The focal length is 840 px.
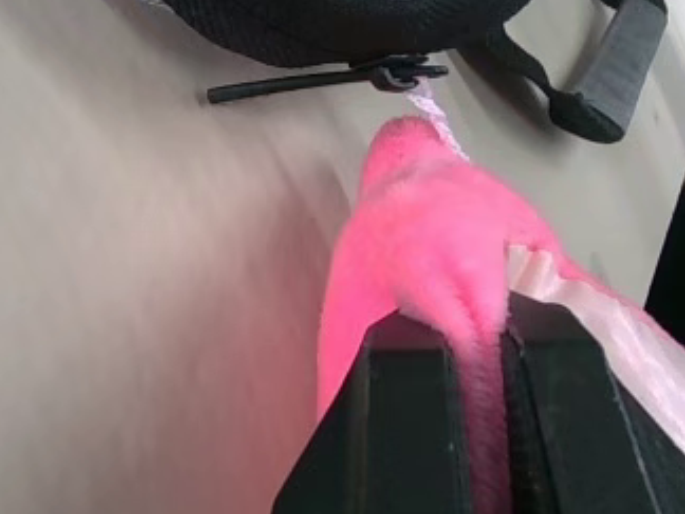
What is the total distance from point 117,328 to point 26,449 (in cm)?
2.1

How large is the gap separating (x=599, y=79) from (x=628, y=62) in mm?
22

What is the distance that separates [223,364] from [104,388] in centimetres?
2.0

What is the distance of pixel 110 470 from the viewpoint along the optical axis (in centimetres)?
10.9

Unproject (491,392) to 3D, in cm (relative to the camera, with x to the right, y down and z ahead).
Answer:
(1.4, 1.3, 7.6)

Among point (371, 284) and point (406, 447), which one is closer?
point (406, 447)

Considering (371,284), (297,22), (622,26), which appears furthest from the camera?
(622,26)

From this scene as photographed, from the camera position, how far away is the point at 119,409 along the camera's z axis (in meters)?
0.113

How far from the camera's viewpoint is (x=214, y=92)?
0.137 metres

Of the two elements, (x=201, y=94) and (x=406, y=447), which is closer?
(x=406, y=447)

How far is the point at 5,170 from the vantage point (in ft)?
0.365

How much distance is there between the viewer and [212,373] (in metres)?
0.125

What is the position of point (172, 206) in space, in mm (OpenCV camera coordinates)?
(-26, -8, 131)

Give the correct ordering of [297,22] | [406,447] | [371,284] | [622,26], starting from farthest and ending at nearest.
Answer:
[622,26] > [297,22] > [371,284] > [406,447]

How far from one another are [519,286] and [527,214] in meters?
0.020

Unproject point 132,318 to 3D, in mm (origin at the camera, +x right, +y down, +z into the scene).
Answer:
(-30, 9, 119)

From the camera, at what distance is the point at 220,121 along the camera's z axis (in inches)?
5.64

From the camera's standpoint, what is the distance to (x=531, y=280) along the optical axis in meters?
0.094

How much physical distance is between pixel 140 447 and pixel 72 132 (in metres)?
0.045

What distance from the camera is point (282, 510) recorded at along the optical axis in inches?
2.58

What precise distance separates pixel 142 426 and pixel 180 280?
0.024 metres

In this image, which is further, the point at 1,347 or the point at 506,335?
the point at 1,347

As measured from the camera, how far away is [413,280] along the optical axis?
0.087m
